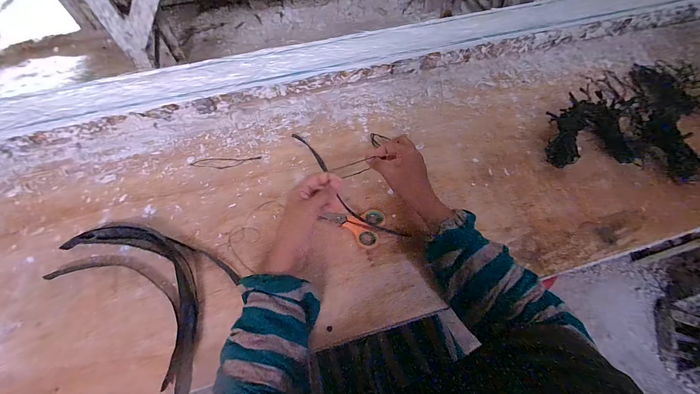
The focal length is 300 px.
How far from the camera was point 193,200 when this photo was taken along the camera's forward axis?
509 millimetres

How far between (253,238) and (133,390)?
9.36 inches

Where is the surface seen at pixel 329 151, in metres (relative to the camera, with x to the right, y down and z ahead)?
(-0.039, -0.086, 0.560)

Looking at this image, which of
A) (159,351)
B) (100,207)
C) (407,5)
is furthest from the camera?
(407,5)

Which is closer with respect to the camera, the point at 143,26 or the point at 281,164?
the point at 281,164

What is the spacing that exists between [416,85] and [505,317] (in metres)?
0.486

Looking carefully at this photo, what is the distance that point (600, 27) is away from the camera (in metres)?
0.690

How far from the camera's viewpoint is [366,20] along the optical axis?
2.218 metres

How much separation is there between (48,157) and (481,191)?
31.17 inches

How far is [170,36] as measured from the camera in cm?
177.5

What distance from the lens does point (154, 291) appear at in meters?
0.428

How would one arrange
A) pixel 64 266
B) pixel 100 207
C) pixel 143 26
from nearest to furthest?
pixel 64 266, pixel 100 207, pixel 143 26

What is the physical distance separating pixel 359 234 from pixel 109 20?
138.6cm

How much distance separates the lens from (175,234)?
475 mm

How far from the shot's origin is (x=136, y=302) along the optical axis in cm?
42.0

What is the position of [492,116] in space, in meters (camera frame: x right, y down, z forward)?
(0.288, -0.162, 0.602)

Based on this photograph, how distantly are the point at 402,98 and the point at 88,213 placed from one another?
0.613 metres

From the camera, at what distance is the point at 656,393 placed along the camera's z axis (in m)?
1.210

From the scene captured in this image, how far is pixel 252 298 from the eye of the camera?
372 millimetres

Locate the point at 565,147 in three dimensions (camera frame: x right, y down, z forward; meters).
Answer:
(0.382, -0.087, 0.528)

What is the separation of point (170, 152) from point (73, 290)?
10.34 inches

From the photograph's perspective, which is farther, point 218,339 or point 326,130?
point 326,130

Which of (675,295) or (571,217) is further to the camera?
(675,295)
